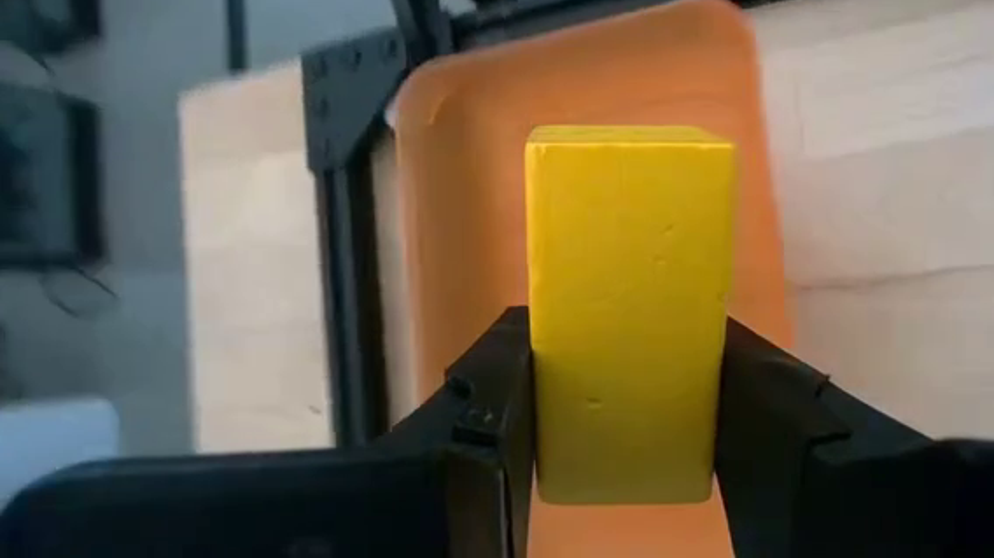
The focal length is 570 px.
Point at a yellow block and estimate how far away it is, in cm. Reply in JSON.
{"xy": [627, 184], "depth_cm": 8.2}
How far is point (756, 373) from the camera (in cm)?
8.0
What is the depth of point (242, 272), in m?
0.316
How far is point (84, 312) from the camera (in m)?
1.613
